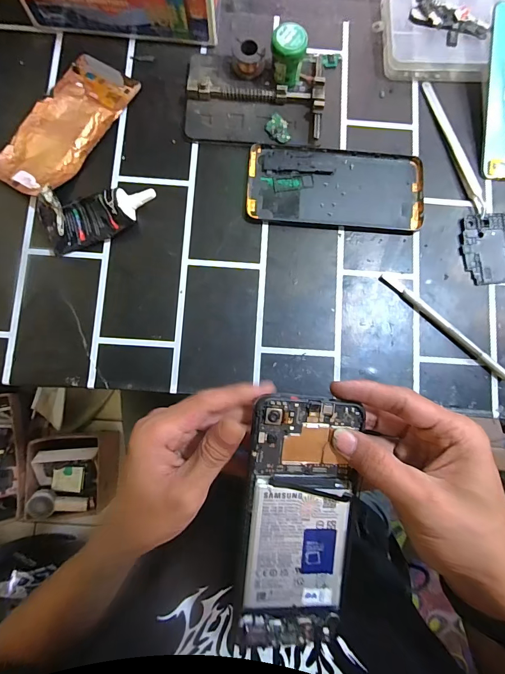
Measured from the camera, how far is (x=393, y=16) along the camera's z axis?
1.125 ft

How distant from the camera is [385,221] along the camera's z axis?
0.331 m

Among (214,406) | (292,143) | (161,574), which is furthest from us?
(292,143)

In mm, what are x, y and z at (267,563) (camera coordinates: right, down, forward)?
(10, 142, 224)

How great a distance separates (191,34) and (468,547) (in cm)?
46.2

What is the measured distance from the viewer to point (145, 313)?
0.310 meters

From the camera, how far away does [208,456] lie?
0.710 feet

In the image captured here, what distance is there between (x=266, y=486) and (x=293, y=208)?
0.786 ft

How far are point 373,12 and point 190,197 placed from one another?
275 mm

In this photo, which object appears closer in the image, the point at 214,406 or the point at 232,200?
the point at 214,406

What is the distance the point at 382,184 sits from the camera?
33.6 centimetres

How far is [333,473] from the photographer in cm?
23.1

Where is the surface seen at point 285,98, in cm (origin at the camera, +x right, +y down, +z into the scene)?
(3.1, -22.1, 33.1)

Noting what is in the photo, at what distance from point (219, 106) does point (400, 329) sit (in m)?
0.267

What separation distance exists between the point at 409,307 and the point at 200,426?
0.216 m

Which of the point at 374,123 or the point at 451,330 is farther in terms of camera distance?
the point at 374,123

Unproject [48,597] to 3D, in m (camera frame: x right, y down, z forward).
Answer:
(-0.166, 0.212, 0.289)

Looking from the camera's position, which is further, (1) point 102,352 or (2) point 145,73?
(2) point 145,73

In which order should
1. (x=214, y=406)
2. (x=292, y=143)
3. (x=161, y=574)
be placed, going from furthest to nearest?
(x=292, y=143) → (x=161, y=574) → (x=214, y=406)

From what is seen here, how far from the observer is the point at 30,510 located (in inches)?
35.03

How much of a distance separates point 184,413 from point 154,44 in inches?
14.48

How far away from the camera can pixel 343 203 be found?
1.084 feet

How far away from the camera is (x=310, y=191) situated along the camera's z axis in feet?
1.085
